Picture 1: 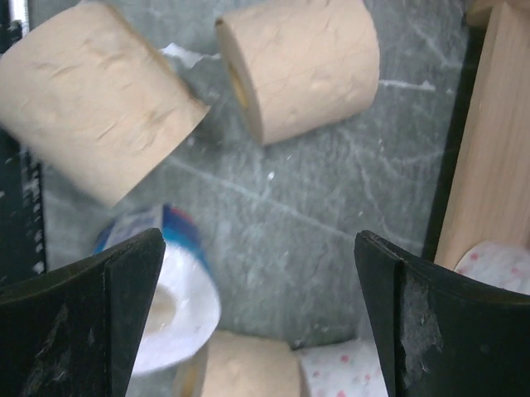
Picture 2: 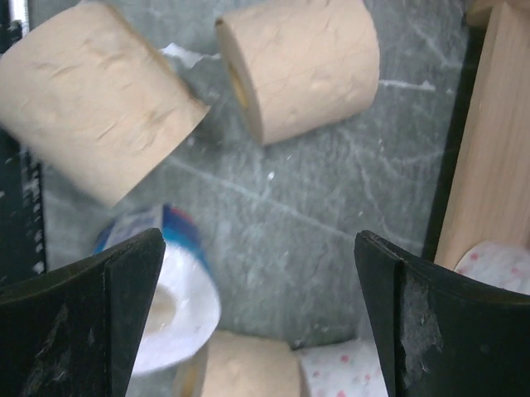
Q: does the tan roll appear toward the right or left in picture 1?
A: left
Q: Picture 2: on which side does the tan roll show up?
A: left
